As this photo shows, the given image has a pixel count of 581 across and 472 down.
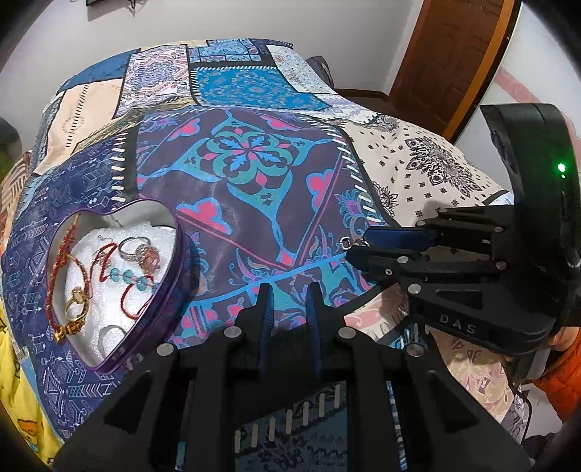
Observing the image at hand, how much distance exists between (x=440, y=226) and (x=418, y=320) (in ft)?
0.25

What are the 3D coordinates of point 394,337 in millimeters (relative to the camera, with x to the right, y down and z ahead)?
(68, 68, 125)

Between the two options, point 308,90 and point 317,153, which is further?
point 308,90

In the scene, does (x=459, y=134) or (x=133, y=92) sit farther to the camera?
(x=459, y=134)

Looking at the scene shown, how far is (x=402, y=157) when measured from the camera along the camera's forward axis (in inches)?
8.72

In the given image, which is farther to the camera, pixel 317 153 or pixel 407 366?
pixel 317 153

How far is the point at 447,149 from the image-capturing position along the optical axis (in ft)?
0.77

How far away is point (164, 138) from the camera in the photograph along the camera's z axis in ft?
0.51

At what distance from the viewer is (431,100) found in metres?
1.32

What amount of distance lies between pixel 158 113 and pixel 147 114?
0.88 inches

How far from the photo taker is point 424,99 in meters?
1.37

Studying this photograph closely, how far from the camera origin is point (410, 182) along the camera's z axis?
201 millimetres

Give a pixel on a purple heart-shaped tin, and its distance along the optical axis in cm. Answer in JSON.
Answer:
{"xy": [171, 301], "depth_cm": 9.7}

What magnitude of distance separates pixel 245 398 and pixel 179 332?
0.168ft

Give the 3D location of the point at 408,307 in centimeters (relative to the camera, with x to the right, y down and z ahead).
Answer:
(6.0, 3.8, 9.9)

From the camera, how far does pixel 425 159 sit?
0.20 metres

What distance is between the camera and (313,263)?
0.504 ft

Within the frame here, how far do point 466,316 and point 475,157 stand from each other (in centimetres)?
117.9
